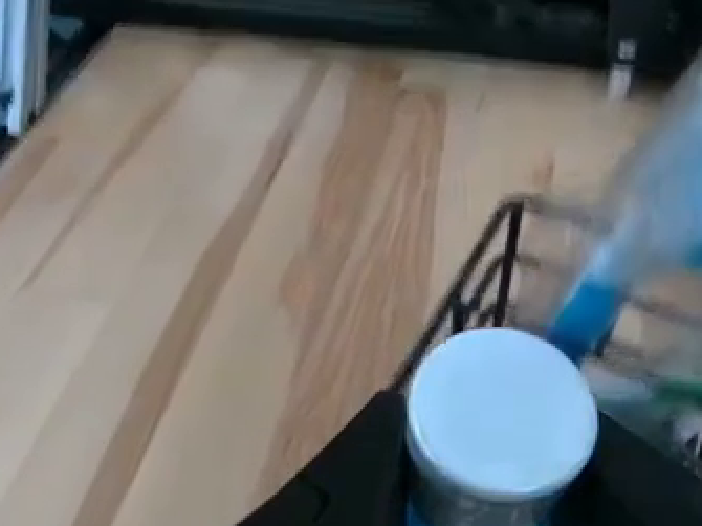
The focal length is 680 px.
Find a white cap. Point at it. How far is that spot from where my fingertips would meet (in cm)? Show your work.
Where the fingertips would meet: pixel (478, 420), depth ≈ 10.9 cm
White cap: pixel (503, 415), depth ≈ 8.0 cm
Ahead = object depth - fingertip depth = 8.0 - 10.9 = -2.9 cm
Right of the fingertips ≈ 0.0 cm
Down from the fingertips ≈ -0.5 cm
Total distance = √(ahead² + right² + down²) = √((-2.9)² + 0.0² + (-0.5)²) = 2.9 cm
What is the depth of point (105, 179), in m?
0.338
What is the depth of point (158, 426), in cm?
25.3
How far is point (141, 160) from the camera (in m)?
0.345
